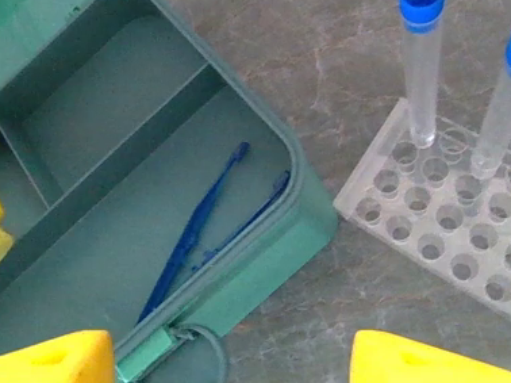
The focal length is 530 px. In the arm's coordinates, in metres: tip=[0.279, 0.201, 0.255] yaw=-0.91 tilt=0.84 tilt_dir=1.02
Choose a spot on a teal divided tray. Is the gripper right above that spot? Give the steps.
Teal divided tray: at (130, 66)
Spot straight below the gripper: (384, 338)
Error right in the picture ≈ -0.113 m
Error up in the picture ≈ 0.145 m
Picture right, in the arm's axes = (cos(yaw), sin(yaw)) = (cos(-0.91), sin(-0.91)) = (0.614, -0.790)
Picture up, in the arm's axes = (-sin(yaw), cos(yaw)) = (0.790, 0.614)
Move = error right * picture right + error up * picture up = -0.113 * (0.614, -0.790) + 0.145 * (0.790, 0.614) = (0.045, 0.178) m
New position = tip + move = (0.279, 0.201) + (0.045, 0.178) = (0.324, 0.379) m
Length of the move = sqrt(0.045^2 + 0.178^2) = 0.184 m
Lined up (within 0.02 m)? 0.184 >= 0.02, so no
